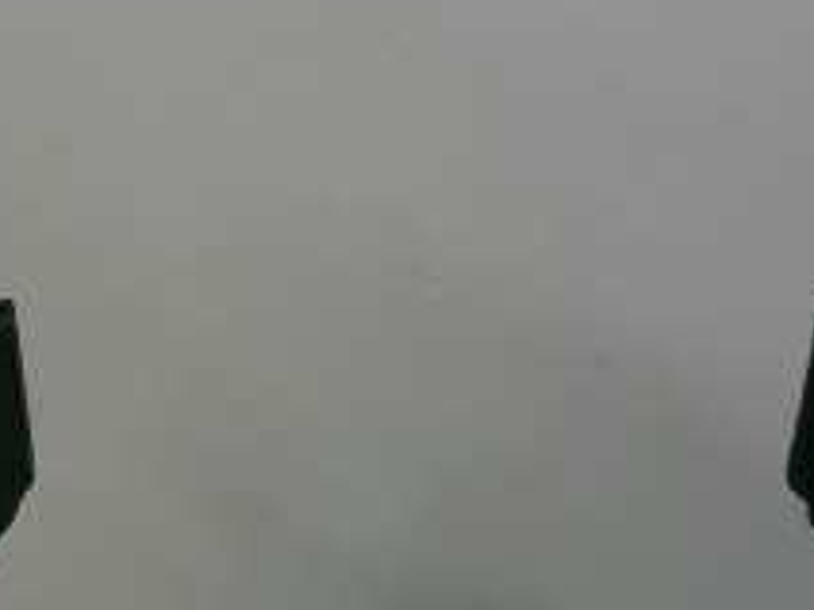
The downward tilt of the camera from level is 47°.
